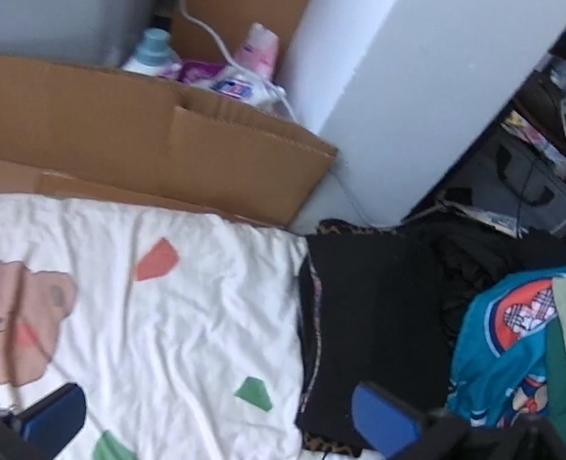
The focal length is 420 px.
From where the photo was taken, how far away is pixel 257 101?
1.916ft

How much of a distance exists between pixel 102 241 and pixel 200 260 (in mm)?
150

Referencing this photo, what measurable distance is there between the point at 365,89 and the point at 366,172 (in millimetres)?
151

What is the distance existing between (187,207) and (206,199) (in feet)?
0.118

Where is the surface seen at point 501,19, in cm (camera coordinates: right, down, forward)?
(30.0, -28.7, 44.6)

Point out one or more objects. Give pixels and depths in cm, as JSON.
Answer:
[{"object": "cardboard box", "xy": [88, 141], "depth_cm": 59.0}, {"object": "black garment", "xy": [374, 320], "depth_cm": 57.4}, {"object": "bedsheet", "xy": [121, 320], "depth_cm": 50.6}]

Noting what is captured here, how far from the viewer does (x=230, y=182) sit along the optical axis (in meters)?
0.631

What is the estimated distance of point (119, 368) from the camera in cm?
46.8

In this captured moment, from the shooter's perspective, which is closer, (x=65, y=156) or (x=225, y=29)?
(x=65, y=156)

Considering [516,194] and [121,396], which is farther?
[516,194]

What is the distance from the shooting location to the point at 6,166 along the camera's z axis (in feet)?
1.959

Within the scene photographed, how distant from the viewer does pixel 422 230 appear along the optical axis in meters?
0.720

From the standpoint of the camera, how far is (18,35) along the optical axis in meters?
0.475

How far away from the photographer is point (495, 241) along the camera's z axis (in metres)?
0.693

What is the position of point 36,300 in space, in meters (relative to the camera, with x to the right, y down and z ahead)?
(-0.326, 0.086, 0.472)

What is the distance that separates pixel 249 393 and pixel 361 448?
0.591 ft

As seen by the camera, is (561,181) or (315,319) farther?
(561,181)

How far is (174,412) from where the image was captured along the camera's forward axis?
1.524ft
